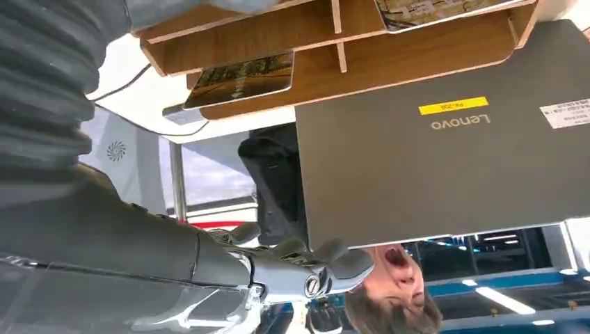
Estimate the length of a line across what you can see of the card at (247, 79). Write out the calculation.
Physical span ≈ 5.4 cm
Opposite edges: (191, 91), (293, 70)
Span in pixels = √((293 - 191)² + (91 - 70)²) = 104 px
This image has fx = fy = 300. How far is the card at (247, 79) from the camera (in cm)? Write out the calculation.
Depth = focal length × physical span / span in pixels = 300 × 5.4 / 104 = 15.6 cm
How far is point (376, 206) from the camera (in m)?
0.29
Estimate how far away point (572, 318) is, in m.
3.24
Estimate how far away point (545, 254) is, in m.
5.16
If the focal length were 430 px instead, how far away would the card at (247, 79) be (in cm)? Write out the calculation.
Depth = focal length × physical span / span in pixels = 430 × 5.4 / 104 = 22.3 cm
